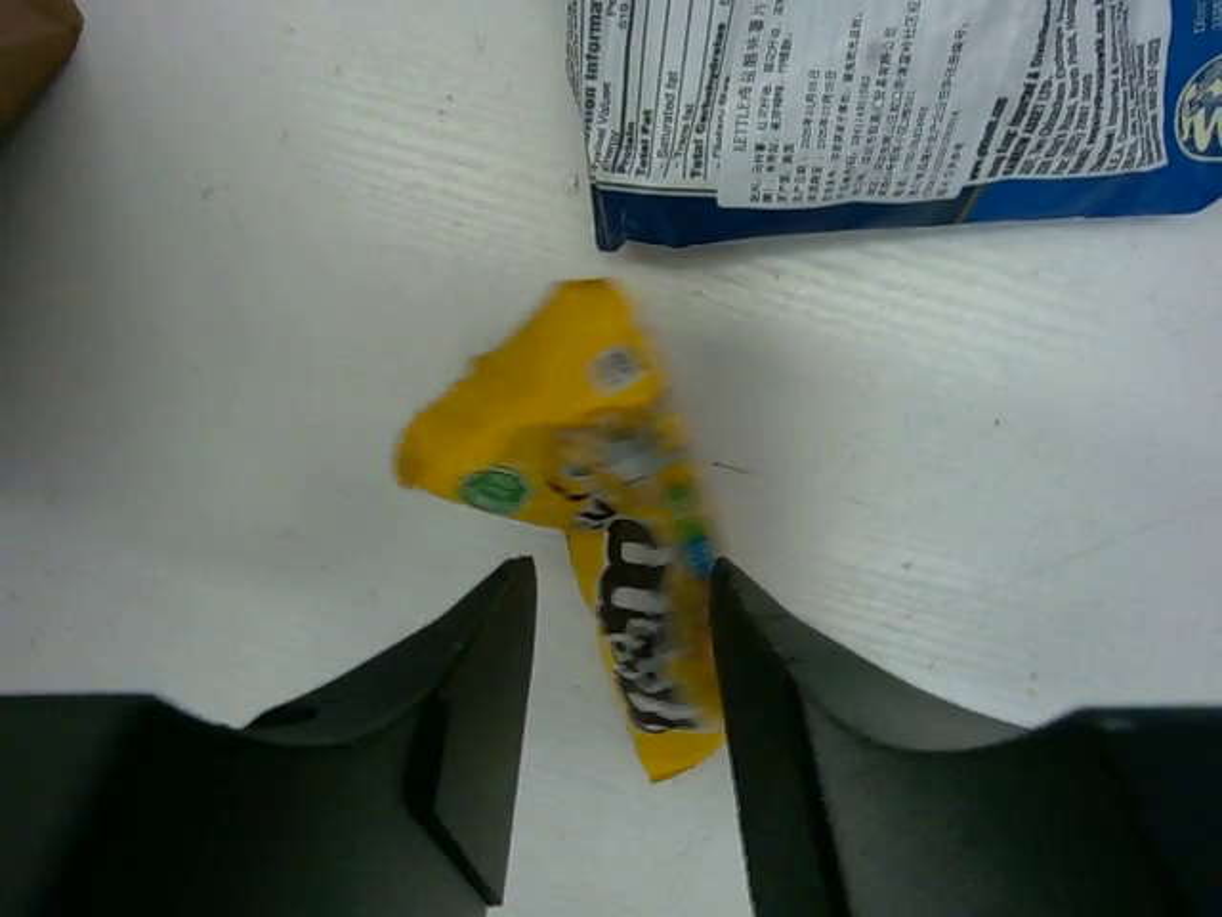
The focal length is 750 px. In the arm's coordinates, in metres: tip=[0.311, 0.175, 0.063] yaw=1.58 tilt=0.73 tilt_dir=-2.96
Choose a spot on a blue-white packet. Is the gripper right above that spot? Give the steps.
Blue-white packet: pixel (860, 113)
Going straight down, the gripper lands at: (622, 555)
Offset right in the image ≈ 0.045 m
Offset up in the image ≈ 0.085 m
Image right, in the arm's axes = (cos(yaw), sin(yaw)) = (cos(1.58), sin(1.58)) = (-0.009, 1.000)
Image up, in the arm's axes = (-sin(yaw), cos(yaw)) = (-1.000, -0.009)
Move = offset right · image right + offset up · image up = 0.045 · (-0.009, 1.000) + 0.085 · (-1.000, -0.009) = (-0.085, 0.044) m
New position = tip + move = (0.311, 0.175) + (-0.085, 0.044) = (0.226, 0.219) m
Length of the move = √((-0.085)² + 0.044²) = 0.096 m
Lined up (within 0.02 m)? 0.096 ≥ 0.02, so no
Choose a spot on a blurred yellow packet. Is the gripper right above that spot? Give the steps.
Blurred yellow packet: pixel (575, 449)
Going straight down, the gripper lands at: (622, 555)
Offset right in the image ≈ -0.006 m
Offset up in the image ≈ 0.024 m
Image right, in the arm's axes = (cos(yaw), sin(yaw)) = (cos(1.58), sin(1.58)) = (-0.009, 1.000)
Image up, in the arm's axes = (-sin(yaw), cos(yaw)) = (-1.000, -0.009)
Move = offset right · image right + offset up · image up = -0.006 · (-0.009, 1.000) + 0.024 · (-1.000, -0.009) = (-0.024, -0.006) m
New position = tip + move = (0.311, 0.175) + (-0.024, -0.006) = (0.287, 0.169) m
Length of the move = √((-0.024)² + (-0.006)²) = 0.025 m
Lined up (within 0.02 m)? 0.025 ≥ 0.02, so no
